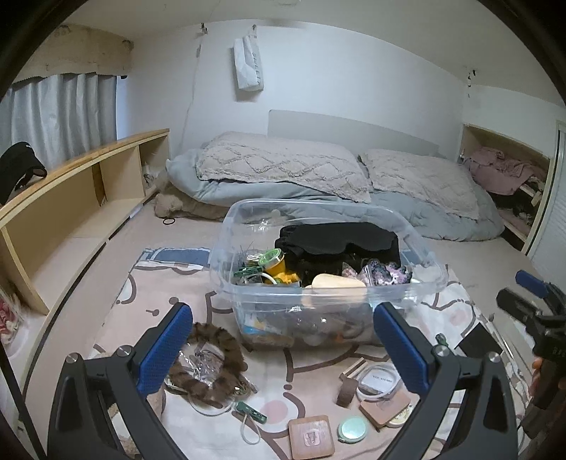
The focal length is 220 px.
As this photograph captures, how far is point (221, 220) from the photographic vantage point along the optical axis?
2.635 ft

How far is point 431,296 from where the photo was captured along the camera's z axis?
0.494 meters

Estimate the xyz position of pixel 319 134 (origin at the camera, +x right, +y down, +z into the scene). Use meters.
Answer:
(0.213, -0.590, 1.075)

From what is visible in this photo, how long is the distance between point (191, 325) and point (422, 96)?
1.591 meters

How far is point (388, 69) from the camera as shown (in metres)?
0.848

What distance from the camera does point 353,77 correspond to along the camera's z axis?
35.22 inches

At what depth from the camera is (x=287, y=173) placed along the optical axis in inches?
30.56

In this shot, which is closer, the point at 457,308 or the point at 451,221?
the point at 457,308

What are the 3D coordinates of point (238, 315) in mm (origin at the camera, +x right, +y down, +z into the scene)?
(-70, 122, 347)

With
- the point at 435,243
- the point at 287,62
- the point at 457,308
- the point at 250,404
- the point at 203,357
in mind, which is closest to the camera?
the point at 250,404

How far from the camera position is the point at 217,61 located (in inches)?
31.72

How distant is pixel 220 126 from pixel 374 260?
1.036 meters

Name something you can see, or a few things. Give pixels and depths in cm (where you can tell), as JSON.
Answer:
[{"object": "black eye mask", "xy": [339, 241], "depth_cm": 40.6}, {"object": "clear plastic bin", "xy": [417, 247]}, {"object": "patterned cloth", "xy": [148, 293], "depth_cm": 43.9}, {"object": "low wooden shelf", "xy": [71, 197]}, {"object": "green round disc", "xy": [351, 427]}, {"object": "green clip", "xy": [251, 412], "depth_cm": 25.6}]

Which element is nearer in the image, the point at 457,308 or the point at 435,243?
the point at 457,308

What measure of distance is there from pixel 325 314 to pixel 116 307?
0.441 metres

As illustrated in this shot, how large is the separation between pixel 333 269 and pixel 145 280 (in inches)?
17.23

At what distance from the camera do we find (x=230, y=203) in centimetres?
74.4

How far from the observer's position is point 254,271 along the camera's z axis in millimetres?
377
